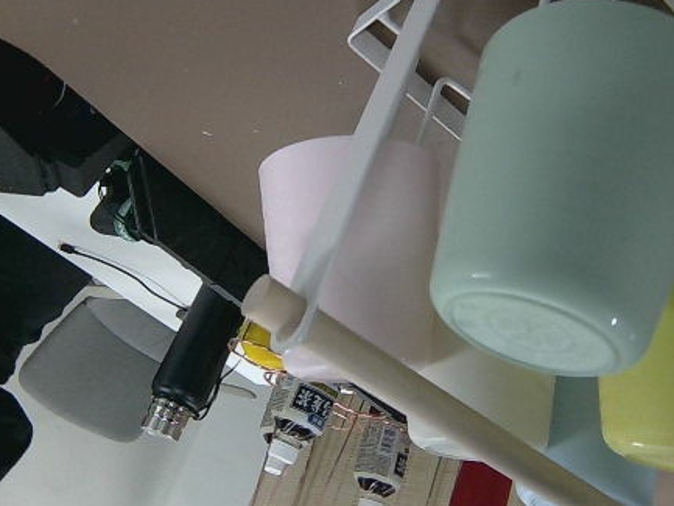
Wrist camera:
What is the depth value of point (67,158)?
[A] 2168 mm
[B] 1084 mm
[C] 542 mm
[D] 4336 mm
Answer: [C] 542 mm
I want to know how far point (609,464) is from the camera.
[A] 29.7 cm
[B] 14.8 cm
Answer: [A] 29.7 cm
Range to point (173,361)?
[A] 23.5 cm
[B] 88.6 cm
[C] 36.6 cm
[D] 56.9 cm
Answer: [B] 88.6 cm
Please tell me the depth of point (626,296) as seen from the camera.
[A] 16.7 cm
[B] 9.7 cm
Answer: [A] 16.7 cm
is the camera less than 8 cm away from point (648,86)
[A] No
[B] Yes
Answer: [A] No
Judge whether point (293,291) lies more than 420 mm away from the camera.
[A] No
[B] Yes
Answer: [A] No
